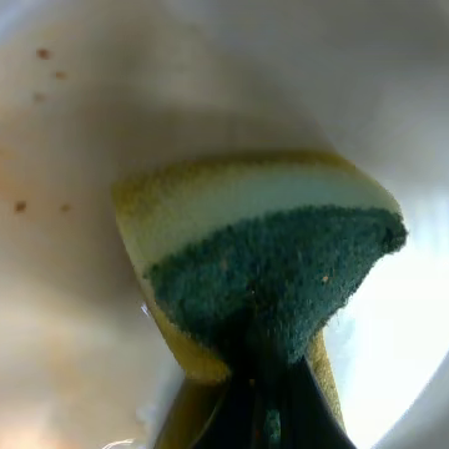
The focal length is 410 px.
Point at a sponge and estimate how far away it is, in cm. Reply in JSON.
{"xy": [260, 231], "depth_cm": 9.0}
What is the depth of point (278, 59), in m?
0.090
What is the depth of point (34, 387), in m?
0.093
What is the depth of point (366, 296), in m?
0.117
